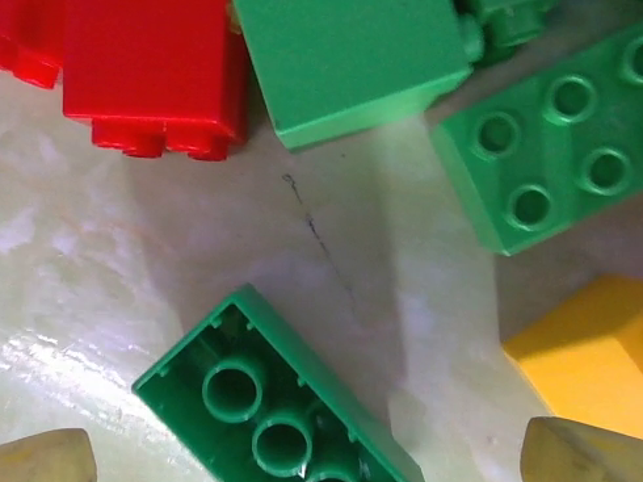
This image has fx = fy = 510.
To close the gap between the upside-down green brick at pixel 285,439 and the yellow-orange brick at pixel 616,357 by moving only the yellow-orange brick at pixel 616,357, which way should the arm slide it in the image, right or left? left
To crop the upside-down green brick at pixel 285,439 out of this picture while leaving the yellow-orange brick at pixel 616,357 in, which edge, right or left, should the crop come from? left
